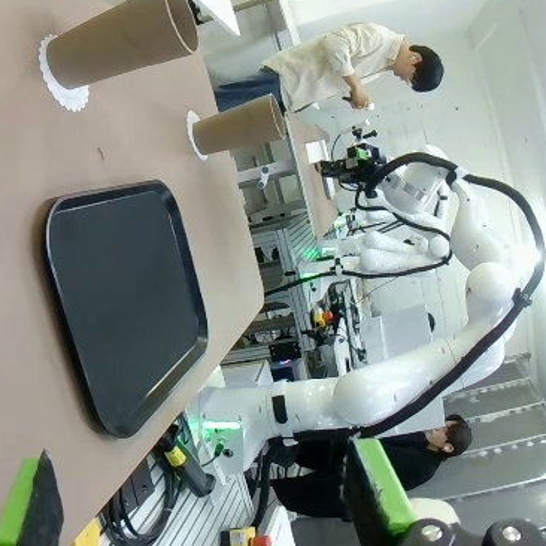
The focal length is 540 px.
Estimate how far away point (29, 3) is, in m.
0.54
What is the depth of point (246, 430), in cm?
106.1
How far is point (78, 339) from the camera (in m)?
0.53
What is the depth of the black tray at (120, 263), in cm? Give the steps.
Real size ≈ 26.3 cm
Edge pixels: (100, 191), (156, 407)
Size in the image = √((156 - 100)² + (407 - 191)²) = 223 px
Depth = focal length × real size / size in the image = 540 × 26.3 / 223 = 63.7 cm
